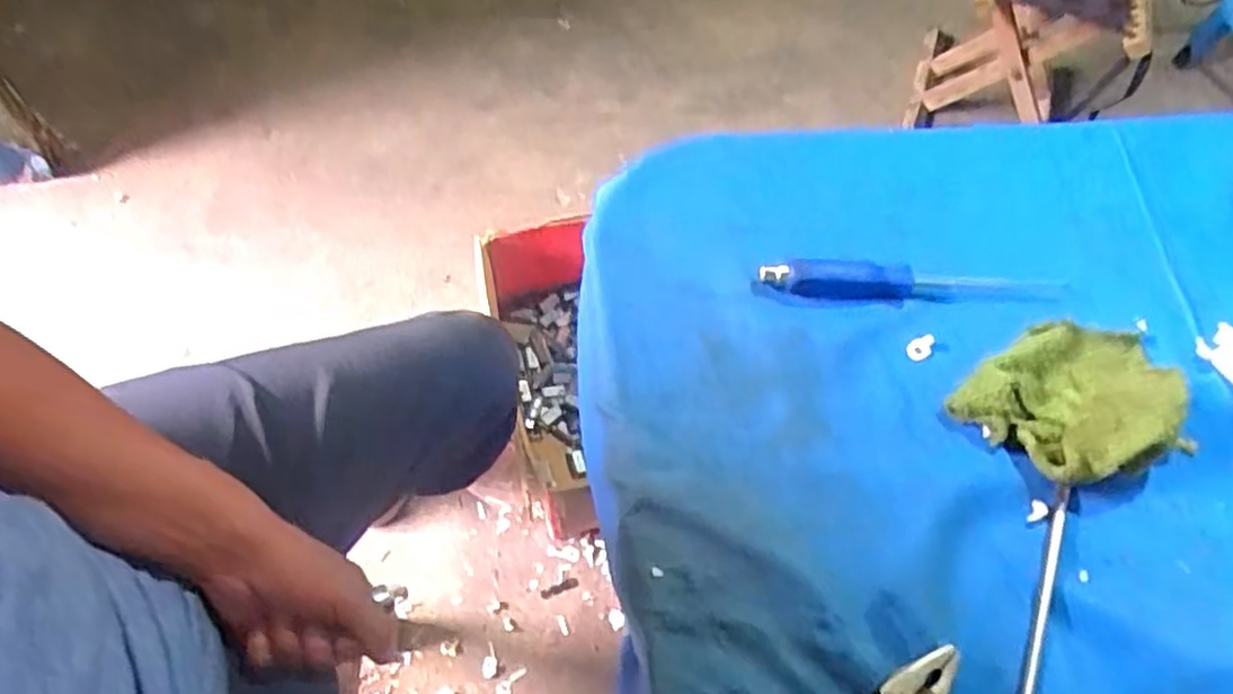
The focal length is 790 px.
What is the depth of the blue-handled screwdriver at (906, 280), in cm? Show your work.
Edge pixels: (756, 276), (1064, 290)
True size across the line of sight ~ 18.6 cm
Apparent size = sqrt((1064 - 756)**2 + (290 - 276)**2) = 308 px
Distance from the camera = focal length * true size / apparent size = 790 * 18.6 / 308 = 47.7 cm
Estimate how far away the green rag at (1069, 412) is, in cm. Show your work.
Edge pixels: (944, 403), (1187, 403)
True size across the line of sight ~ 13.4 cm
Apparent size = 1187 - 944 = 243 px
Distance from the camera = focal length * true size / apparent size = 790 * 13.4 / 243 = 43.6 cm
